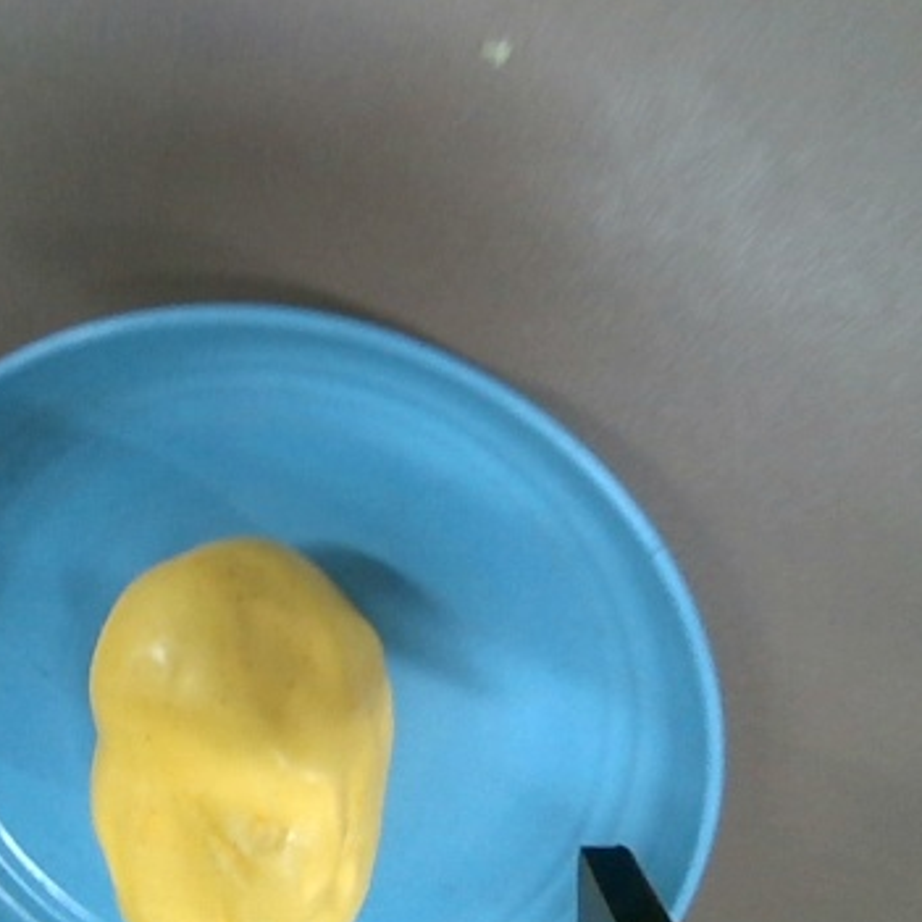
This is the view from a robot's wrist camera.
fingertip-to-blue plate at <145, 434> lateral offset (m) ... 0.03 left
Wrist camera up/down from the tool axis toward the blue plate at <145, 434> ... up
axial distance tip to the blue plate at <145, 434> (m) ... 0.06
